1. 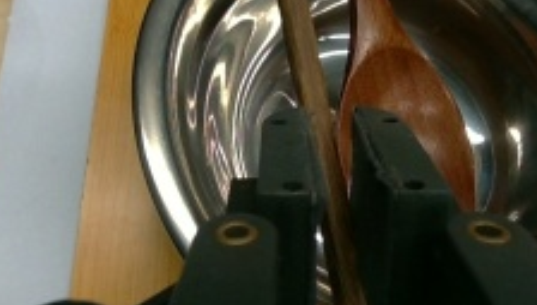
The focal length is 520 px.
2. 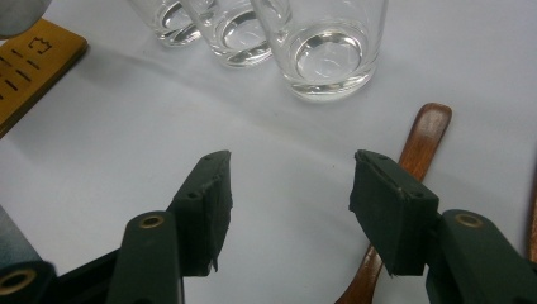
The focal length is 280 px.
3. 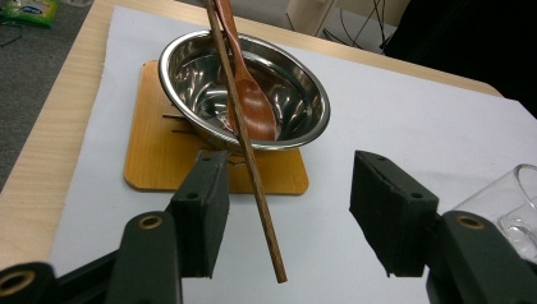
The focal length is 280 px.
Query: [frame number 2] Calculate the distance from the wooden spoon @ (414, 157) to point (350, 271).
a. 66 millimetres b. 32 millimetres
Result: a. 66 millimetres
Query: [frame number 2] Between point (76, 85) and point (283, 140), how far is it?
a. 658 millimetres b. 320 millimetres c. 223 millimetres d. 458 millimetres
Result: c. 223 millimetres
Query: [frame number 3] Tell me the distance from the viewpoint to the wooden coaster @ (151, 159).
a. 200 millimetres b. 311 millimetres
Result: a. 200 millimetres
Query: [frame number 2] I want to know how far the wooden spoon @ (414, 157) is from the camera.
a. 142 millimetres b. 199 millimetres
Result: a. 142 millimetres
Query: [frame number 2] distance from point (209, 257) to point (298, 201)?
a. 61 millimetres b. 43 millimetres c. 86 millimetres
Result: c. 86 millimetres
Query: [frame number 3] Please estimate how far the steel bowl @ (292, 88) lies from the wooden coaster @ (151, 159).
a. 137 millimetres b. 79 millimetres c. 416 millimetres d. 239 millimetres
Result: a. 137 millimetres
